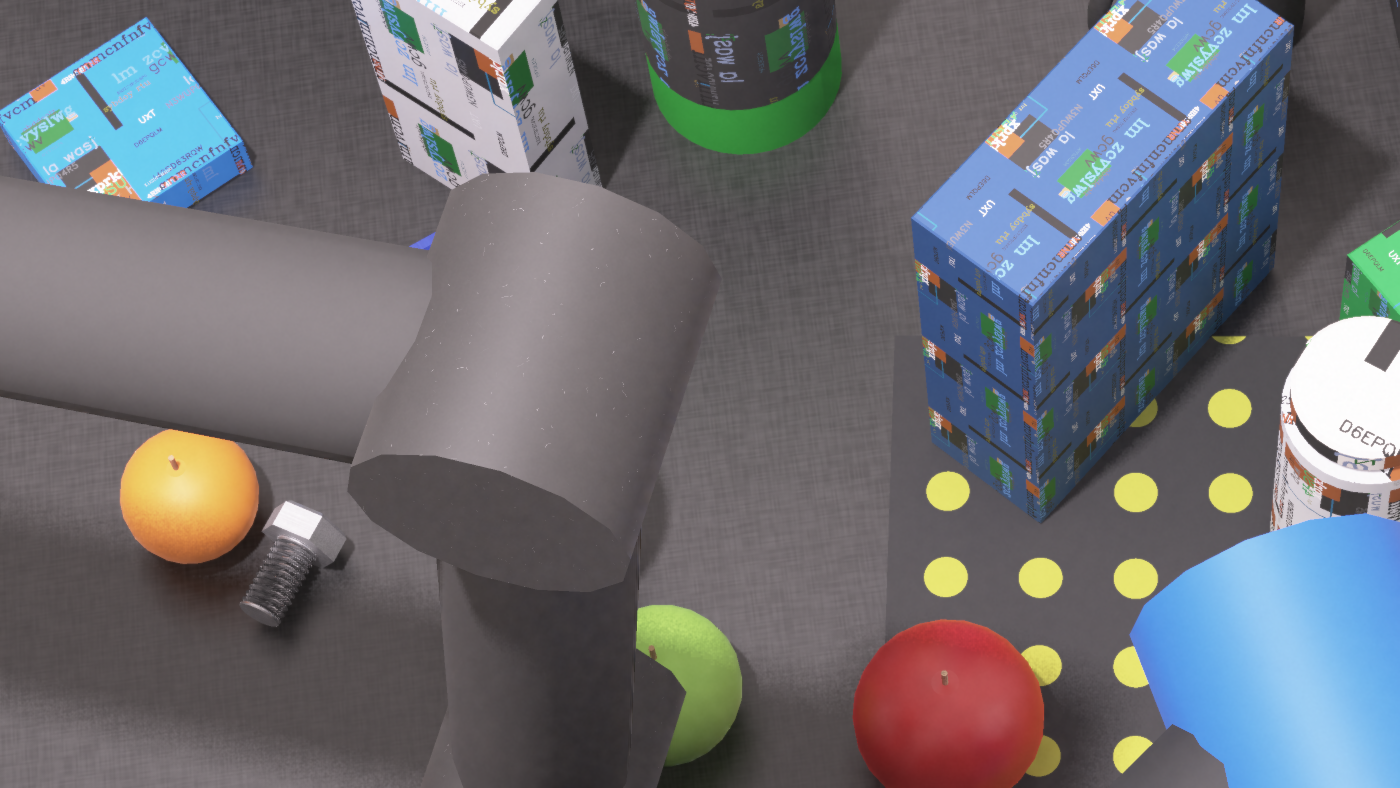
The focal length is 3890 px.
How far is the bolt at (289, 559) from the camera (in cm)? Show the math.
Physical size ≈ 5.3 cm
Endpoints: (255, 619), (317, 511)
Size in the image = √((317 - 255)² + (619 - 511)²) = 125 px
Distance = focal length × physical size / size in the image = 3890 × 5.3 / 125 = 164.9 cm
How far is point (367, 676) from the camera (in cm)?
167.2
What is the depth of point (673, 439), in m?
1.708
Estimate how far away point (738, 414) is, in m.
1.710
